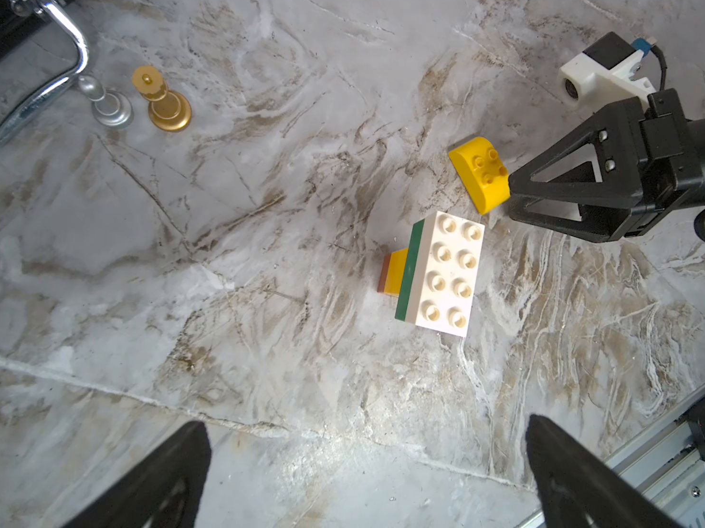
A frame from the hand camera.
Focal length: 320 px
Q1. Which way is the half-round yellow brick near <480, 174>, left or right of the gripper jaws?
A1. right

Q2. whats the distance gripper tips -> the small gold figurine
(in centimeters) Digits only.
A2. 24.3

Q3. What move in the plane perpendicular to the gripper's axis makes the tool tip face the chrome handle head-on? (in centimeters)
A3. 20.0 left, 10.7 up

Q4. What up/down adjustment of the end effector, in its own frame, centers it on the half-round yellow brick near <480, 174>? (in centimeters)
A4. 1.7 up

Q5. Where is the white studded brick near <442, 278> left-right relative to the gripper fingers, and how far? (in centimeters)
A5. 4.3 right

